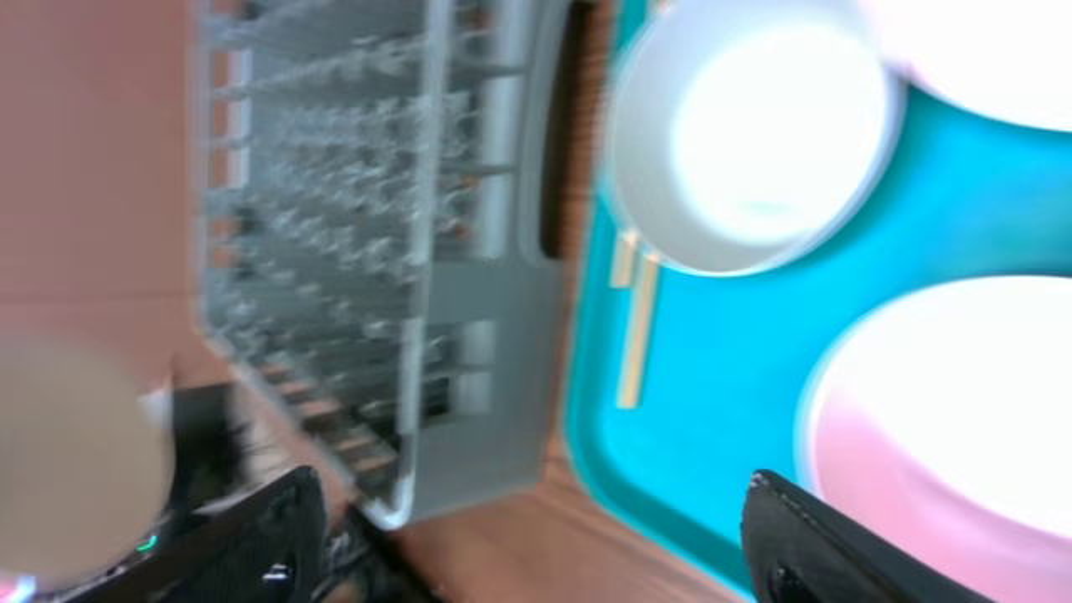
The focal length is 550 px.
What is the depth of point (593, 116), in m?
0.324
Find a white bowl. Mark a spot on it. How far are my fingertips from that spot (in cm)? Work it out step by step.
Where the fingertips would meet: pixel (530, 499), depth ≈ 9.5 cm
White bowl: pixel (757, 94), depth ≈ 24.6 cm
Ahead = object depth - fingertip depth = 24.6 - 9.5 = 15.1 cm
Right of the fingertips ≈ 10.3 cm
Down from the fingertips ≈ -12.8 cm
Straight-line distance = √(ahead² + right² + down²) = √(15.1² + 10.3² + (-12.8)²) = 22.3 cm
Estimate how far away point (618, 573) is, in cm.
32.8
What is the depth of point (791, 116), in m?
0.236
